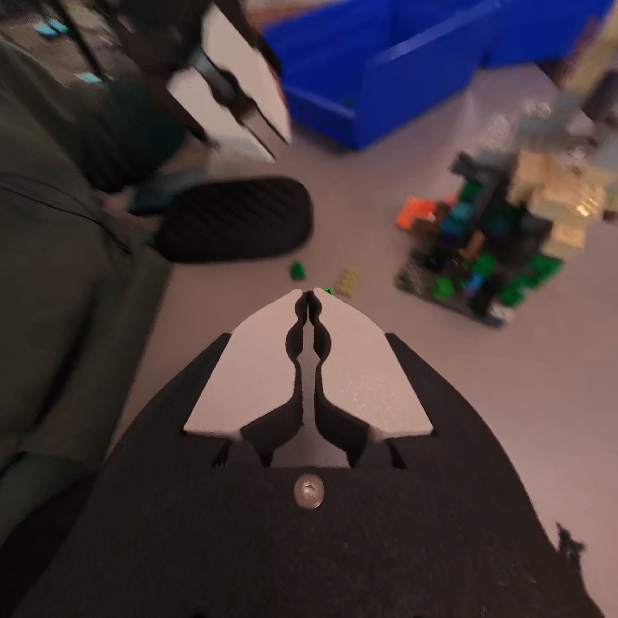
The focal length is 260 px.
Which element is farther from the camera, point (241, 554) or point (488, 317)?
point (488, 317)

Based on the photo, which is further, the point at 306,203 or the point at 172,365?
the point at 306,203

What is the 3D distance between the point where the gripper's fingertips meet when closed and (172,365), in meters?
0.17

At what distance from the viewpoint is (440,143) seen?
1.223 feet

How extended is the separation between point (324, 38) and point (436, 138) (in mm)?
258

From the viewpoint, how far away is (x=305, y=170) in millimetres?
366

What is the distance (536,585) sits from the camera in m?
0.04

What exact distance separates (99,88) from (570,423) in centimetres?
59.4

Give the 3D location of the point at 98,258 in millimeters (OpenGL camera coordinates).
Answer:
(-191, 46, -235)

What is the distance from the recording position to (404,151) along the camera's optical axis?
371 mm

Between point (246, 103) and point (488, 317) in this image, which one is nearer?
point (488, 317)

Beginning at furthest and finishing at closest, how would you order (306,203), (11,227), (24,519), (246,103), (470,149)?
(470,149) > (306,203) > (246,103) > (11,227) > (24,519)

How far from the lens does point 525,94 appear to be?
1.375ft

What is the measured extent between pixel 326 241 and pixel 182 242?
161 millimetres

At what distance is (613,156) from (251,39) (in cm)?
24.7

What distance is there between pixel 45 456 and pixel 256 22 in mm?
850

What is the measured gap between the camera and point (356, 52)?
47.4 centimetres

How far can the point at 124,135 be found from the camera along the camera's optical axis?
34.4 cm

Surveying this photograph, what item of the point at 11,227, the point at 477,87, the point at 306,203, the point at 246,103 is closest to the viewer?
the point at 11,227

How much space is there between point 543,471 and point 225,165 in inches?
18.92

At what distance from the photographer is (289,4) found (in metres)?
0.56

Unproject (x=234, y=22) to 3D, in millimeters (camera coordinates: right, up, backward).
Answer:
(-52, 203, -183)

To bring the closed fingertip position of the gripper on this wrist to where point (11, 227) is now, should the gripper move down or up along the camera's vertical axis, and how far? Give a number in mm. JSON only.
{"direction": "up", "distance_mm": 55}

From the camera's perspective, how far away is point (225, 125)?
0.20 m

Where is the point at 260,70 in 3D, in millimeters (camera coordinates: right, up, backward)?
(-35, 172, -187)

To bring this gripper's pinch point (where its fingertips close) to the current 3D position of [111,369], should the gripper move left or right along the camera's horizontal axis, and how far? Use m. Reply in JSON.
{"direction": "left", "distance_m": 0.167}

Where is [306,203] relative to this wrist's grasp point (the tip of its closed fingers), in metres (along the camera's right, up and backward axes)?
(-0.003, 0.116, -0.163)
